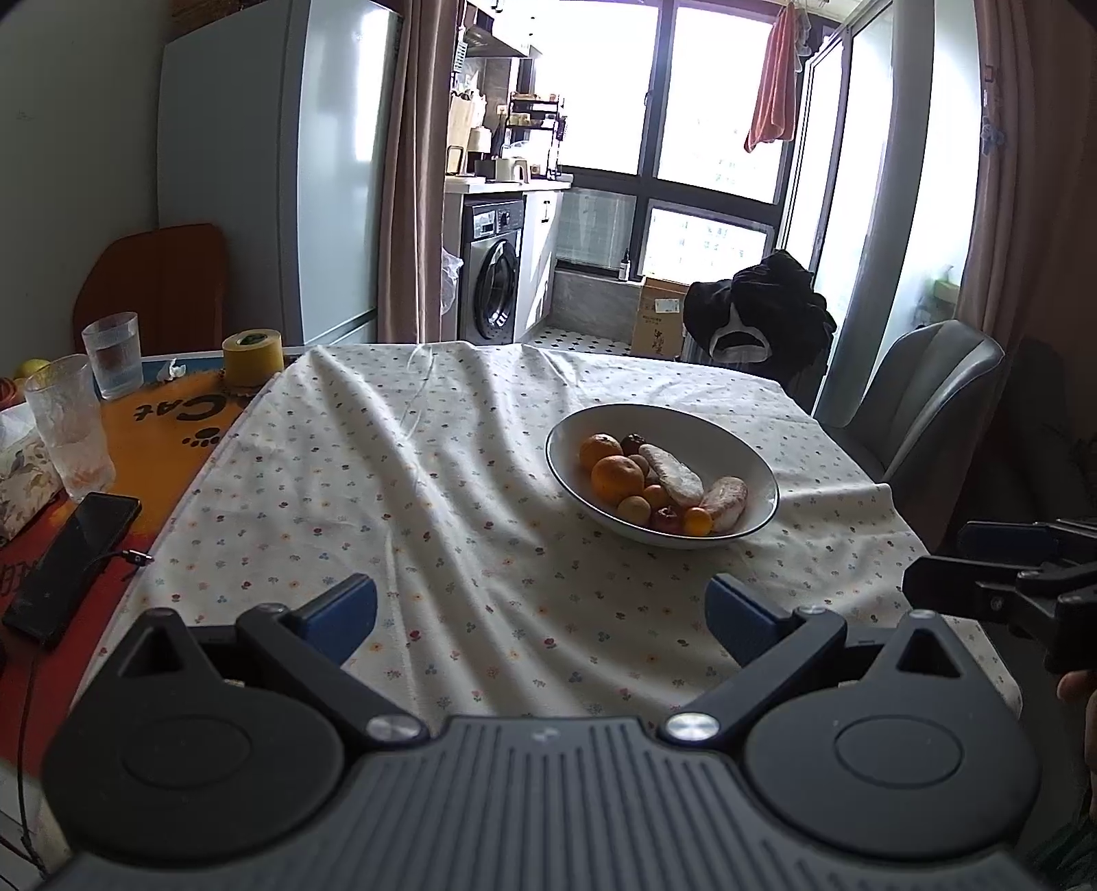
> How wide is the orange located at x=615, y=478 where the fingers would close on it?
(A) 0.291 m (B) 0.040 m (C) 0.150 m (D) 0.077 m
(B)
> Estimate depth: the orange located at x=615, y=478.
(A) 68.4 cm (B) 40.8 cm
(B)
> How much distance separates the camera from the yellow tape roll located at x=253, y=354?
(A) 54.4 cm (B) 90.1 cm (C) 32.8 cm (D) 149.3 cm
(A)
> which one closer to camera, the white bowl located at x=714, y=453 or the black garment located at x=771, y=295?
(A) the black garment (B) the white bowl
(B)
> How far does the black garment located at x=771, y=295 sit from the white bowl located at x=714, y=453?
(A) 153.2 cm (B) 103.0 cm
(B)
